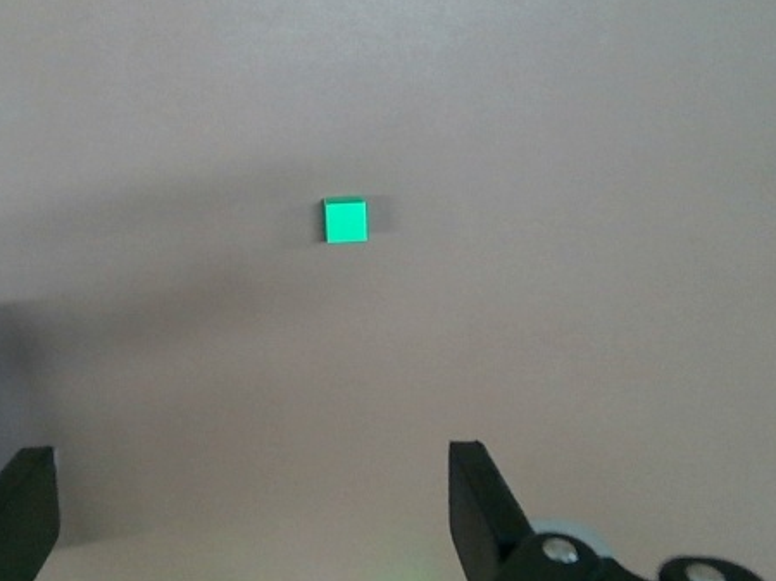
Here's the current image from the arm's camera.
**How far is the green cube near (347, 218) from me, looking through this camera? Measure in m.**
The green cube near (347, 218) is at a depth of 0.584 meters.

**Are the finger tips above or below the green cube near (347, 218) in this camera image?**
The finger tips appear below the green cube near (347, 218) in the camera image.

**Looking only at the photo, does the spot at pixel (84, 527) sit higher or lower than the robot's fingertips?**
In the photo, the spot at pixel (84, 527) appears lower than the robot's fingertips.

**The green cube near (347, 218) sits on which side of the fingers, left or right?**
Relative to the gripper, the green cube near (347, 218) is on the right.

